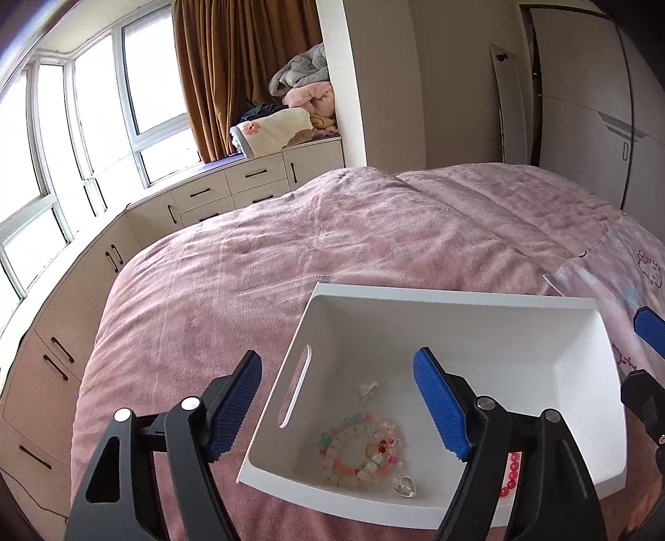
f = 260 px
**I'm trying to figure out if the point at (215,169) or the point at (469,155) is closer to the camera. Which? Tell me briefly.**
Going with the point at (215,169).

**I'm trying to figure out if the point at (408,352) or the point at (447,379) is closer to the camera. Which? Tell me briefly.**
Going with the point at (447,379).

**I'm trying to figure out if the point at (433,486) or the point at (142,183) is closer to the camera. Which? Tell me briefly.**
Going with the point at (433,486).

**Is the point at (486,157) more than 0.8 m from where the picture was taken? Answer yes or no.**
Yes.

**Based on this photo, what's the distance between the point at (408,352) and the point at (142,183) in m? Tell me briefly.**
About 2.27 m apart.

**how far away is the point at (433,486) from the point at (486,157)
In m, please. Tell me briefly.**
~2.04 m

